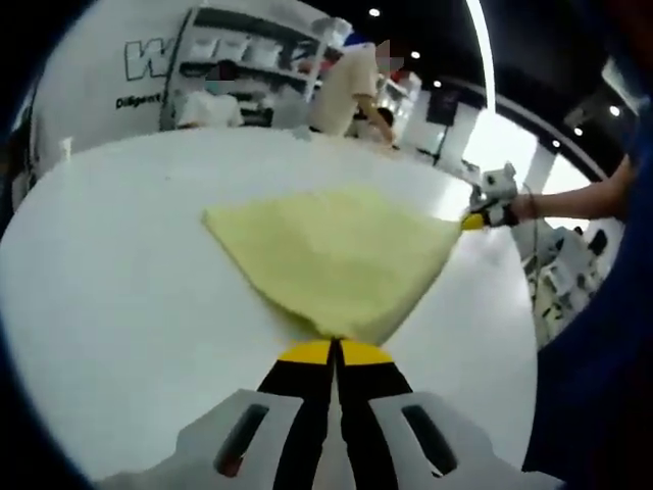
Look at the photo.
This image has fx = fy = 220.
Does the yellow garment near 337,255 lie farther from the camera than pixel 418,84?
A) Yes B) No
B)
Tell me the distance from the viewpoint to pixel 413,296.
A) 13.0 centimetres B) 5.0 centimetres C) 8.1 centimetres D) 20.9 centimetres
D)
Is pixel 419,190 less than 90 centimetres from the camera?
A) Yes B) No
A)
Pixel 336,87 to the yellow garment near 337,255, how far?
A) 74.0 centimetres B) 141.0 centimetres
B)
